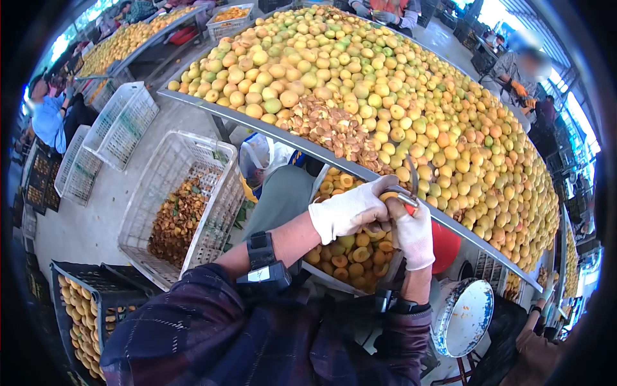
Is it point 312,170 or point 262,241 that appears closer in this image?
point 262,241

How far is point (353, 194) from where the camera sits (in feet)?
0.899

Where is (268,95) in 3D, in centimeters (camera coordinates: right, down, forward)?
(-10.3, -26.4, 46.2)

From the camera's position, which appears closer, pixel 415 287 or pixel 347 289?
pixel 415 287

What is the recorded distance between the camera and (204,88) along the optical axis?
465 mm

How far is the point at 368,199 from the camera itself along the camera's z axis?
26.5 centimetres

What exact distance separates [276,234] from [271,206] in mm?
130

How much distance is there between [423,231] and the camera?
262 mm

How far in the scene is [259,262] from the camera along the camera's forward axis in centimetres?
25.5

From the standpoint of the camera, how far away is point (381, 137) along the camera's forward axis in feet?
1.586

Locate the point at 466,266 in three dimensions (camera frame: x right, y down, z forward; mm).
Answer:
(882, 393, 775)

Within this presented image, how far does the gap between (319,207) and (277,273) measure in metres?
0.103

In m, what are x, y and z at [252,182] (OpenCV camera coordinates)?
(-0.226, -0.056, 0.789)

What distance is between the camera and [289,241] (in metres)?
0.271

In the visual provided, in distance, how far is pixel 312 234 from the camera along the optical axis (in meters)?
0.273

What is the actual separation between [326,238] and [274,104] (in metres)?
0.360

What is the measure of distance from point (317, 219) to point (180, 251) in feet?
2.441

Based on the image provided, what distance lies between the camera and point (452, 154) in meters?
0.468

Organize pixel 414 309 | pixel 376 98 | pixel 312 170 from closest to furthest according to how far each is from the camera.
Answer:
pixel 414 309 < pixel 376 98 < pixel 312 170

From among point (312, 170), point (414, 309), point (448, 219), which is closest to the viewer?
point (414, 309)

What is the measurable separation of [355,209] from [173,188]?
857 millimetres

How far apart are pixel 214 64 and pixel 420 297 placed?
75.7 cm
